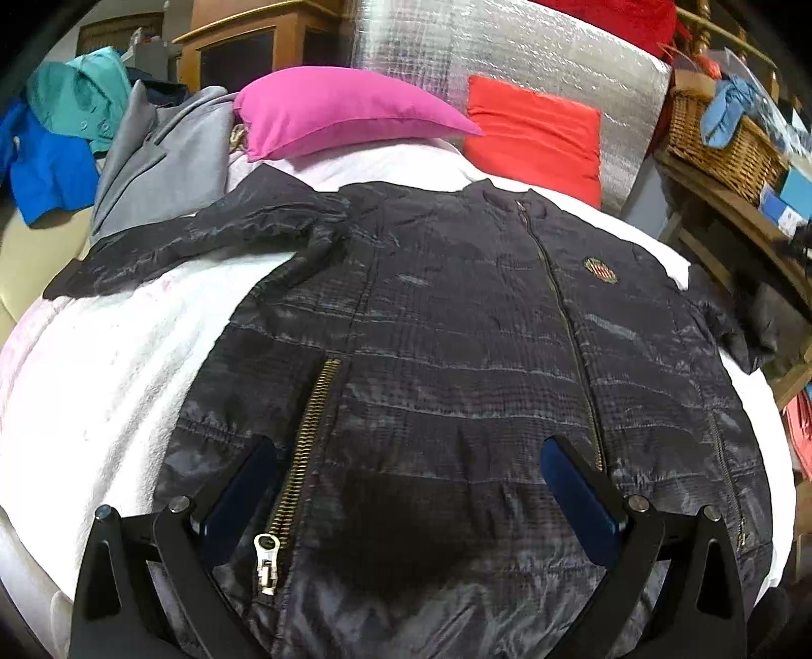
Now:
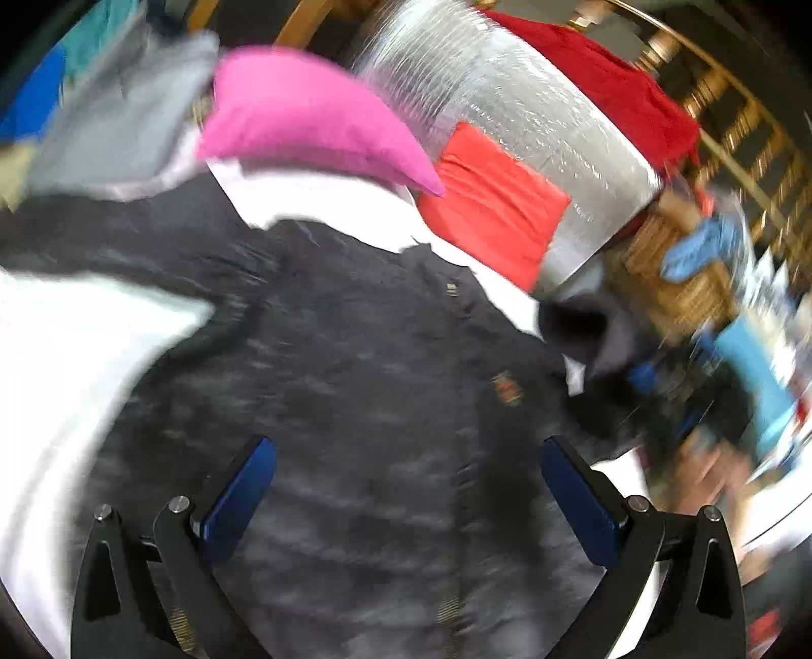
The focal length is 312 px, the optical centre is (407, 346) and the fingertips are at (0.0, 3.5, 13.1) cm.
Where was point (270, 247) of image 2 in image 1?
[342, 195]
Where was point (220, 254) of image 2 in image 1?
[298, 202]
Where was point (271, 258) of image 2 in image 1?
[345, 199]
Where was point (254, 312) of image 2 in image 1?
[339, 241]
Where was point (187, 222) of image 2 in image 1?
[258, 195]
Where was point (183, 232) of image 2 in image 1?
[258, 201]
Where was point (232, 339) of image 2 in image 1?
[324, 259]
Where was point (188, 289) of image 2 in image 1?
[275, 239]
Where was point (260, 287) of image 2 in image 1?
[340, 221]
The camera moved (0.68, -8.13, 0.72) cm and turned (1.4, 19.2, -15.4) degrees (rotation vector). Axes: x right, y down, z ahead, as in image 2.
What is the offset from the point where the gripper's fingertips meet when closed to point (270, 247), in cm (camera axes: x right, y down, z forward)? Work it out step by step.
Match in image 1: (342, 195)
Lens distortion: too large to triangulate
Depth by eye ≈ 24.5 cm
Right of the camera ≈ -12.0 cm
Down from the camera ≈ -8.6 cm
Offset = (right, down, depth) − fingertips = (-12.0, -8.6, 24.5) − (0.0, 3.5, 13.1) = (-12.0, -12.1, 11.4) cm
If I closed now, would that point be between the fingertips? no
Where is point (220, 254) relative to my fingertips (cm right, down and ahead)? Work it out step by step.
Match in image 1: (298, 202)
Lens distortion: too large to triangulate
Depth by eye ≈ 19.5 cm
Right of the camera ≈ -14.0 cm
Down from the camera ≈ -6.9 cm
Offset = (right, down, depth) − fingertips = (-14.0, -6.9, 19.5) − (0.0, 3.5, 13.1) = (-14.0, -10.4, 6.4) cm
If I closed now, would that point be between the fingertips? no
